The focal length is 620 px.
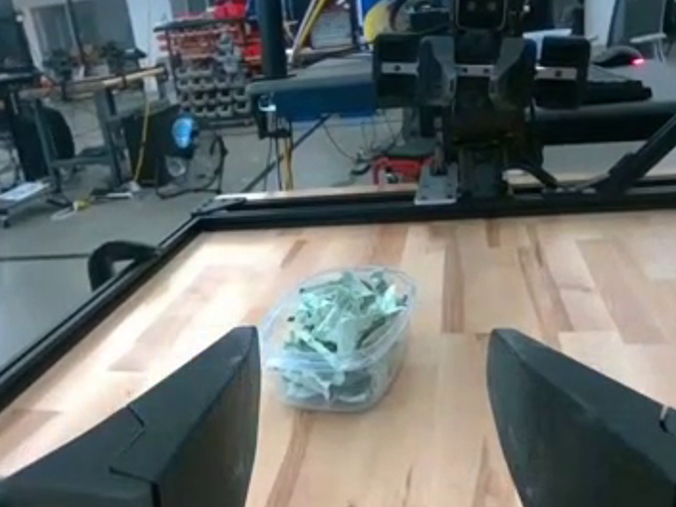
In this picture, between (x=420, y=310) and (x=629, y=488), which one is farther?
(x=420, y=310)

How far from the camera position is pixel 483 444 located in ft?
1.000

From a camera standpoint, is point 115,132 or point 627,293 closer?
point 627,293

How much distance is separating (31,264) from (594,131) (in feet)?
8.248

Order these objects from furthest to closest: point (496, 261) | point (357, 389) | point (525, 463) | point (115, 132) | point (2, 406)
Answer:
1. point (115, 132)
2. point (496, 261)
3. point (2, 406)
4. point (357, 389)
5. point (525, 463)

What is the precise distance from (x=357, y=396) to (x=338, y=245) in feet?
0.667

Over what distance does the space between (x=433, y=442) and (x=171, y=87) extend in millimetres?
3465

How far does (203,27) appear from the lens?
329.1 cm

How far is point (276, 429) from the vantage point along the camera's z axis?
1.091ft

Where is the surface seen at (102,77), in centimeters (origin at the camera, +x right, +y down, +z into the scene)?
(-133.7, -99.9, 345.5)

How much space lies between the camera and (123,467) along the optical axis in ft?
0.196

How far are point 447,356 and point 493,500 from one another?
0.109m

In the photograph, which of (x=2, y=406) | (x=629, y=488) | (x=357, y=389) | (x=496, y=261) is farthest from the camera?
(x=496, y=261)

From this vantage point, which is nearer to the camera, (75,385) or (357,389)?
(357,389)

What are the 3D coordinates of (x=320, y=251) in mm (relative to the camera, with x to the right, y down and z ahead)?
(-15, -2, 524)

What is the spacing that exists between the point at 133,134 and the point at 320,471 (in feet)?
11.014

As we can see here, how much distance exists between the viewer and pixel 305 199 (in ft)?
2.114

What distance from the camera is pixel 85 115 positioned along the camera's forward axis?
12.229ft

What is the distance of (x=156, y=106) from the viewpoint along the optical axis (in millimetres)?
3375

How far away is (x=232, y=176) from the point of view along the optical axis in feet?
10.961

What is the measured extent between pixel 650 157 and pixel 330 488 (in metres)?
0.426

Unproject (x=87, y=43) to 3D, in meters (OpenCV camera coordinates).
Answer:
(-1.576, -1.322, 3.812)

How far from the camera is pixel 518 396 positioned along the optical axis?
0.305 feet
